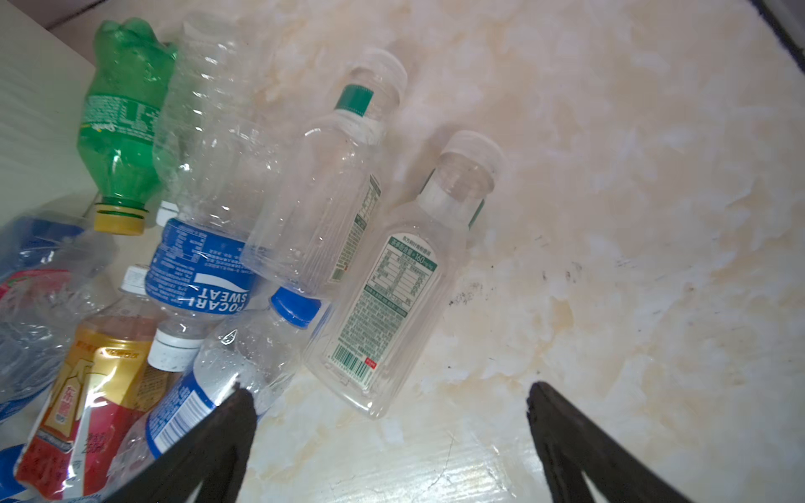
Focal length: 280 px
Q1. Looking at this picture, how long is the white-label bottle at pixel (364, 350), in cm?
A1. 16.1 cm

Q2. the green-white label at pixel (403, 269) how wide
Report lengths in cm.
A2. 2.7 cm

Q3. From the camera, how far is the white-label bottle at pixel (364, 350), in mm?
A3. 149 mm

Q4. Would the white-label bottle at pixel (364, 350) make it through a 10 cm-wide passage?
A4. Yes

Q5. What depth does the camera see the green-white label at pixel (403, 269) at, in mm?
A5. 153 mm

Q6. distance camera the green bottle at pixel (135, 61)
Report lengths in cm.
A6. 22.2 cm

